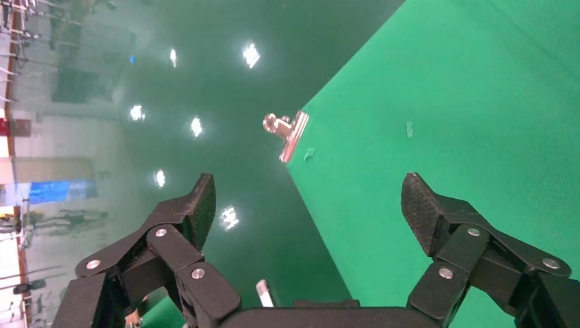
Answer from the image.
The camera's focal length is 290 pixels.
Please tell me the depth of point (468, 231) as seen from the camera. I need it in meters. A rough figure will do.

The camera sees point (468, 231) at a depth of 0.10 m.

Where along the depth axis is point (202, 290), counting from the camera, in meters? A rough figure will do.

Point (202, 290) appears at a camera distance of 0.08 m.

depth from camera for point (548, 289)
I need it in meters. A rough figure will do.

Seen from the camera, point (548, 289) lies at a depth of 0.08 m.

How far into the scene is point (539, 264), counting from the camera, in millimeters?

From where the picture was taken, point (539, 264) is about 91 mm away.

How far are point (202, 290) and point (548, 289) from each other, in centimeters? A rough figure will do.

distance from point (202, 290) to point (548, 289) is roughly 9 cm

